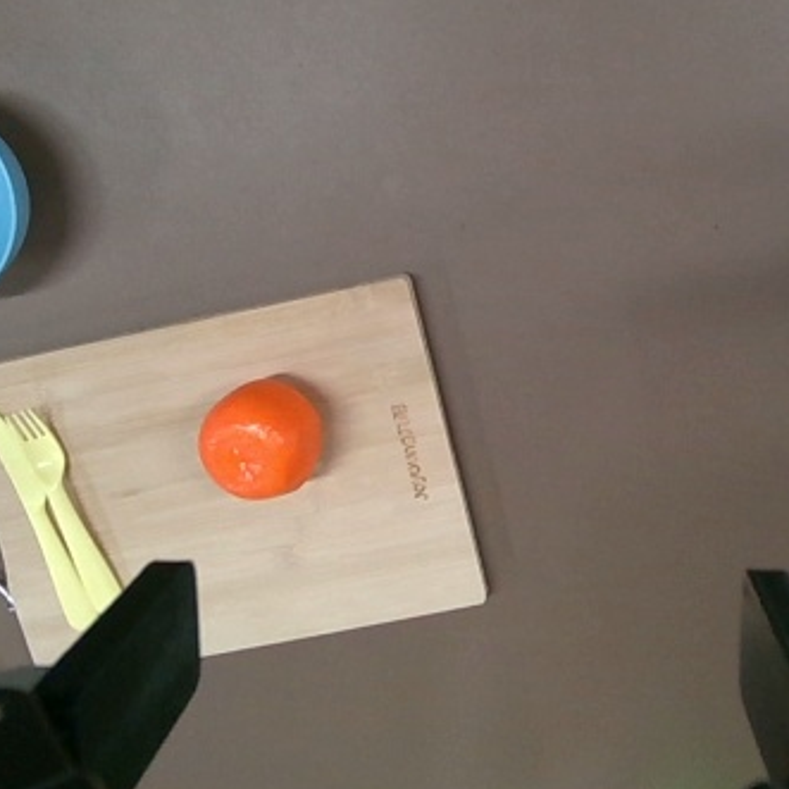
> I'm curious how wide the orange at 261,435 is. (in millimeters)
73
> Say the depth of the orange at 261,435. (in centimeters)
56.1
